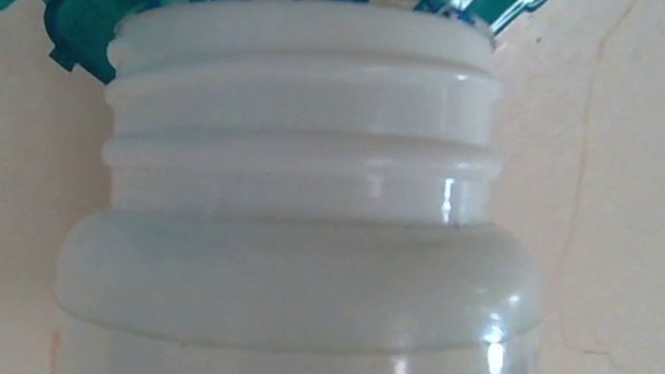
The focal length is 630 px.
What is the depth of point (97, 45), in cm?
7.4
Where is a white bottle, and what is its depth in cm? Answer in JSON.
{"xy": [296, 331], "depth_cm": 4.6}
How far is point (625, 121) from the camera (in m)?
0.101
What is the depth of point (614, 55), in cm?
9.6
